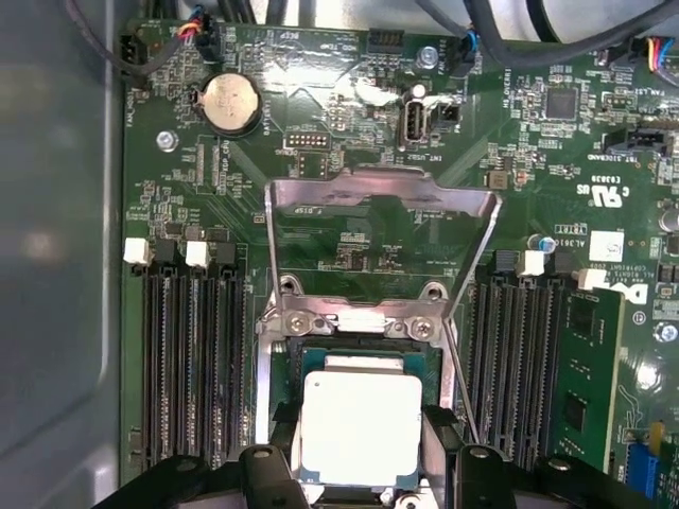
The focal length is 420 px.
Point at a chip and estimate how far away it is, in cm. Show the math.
Location: (361, 425)
Edges: (356, 485), (361, 373)
Size in pixels = sqrt((361 - 356)**2 + (485 - 373)**2) = 112 px
True size ~ 4.1 cm
Depth = focal length * true size / size in pixels = 420 * 4.1 / 112 = 15.4 cm
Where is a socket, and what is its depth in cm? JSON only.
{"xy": [296, 373], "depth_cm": 16.0}
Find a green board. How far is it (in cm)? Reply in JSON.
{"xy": [350, 95], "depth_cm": 15.6}
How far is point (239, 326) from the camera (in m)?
0.159
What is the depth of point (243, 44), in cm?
15.3
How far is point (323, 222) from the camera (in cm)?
15.9
